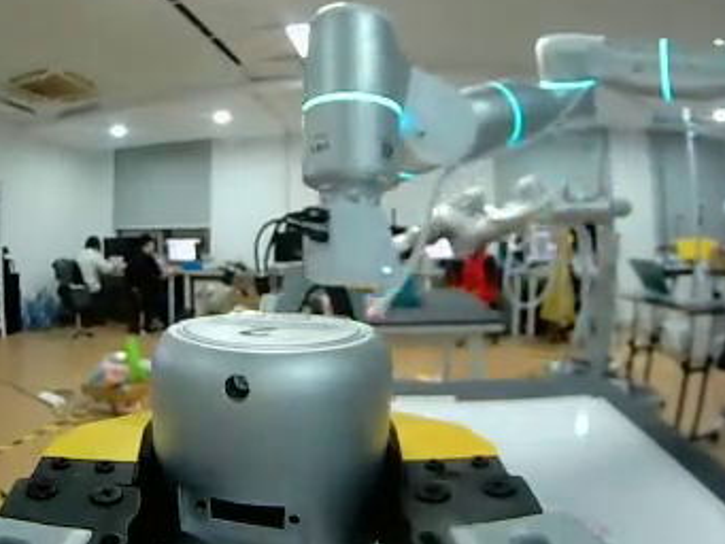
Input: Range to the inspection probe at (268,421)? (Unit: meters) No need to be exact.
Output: roughly 0.07m
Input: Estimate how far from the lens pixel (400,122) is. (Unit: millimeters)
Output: roughly 428mm
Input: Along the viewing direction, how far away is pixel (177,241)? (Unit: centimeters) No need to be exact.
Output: roughly 542cm
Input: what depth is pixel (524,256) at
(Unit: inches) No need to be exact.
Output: roughly 208in
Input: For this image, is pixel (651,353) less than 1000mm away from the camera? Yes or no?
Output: no
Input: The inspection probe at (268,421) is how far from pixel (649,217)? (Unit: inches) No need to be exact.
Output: roughly 247in
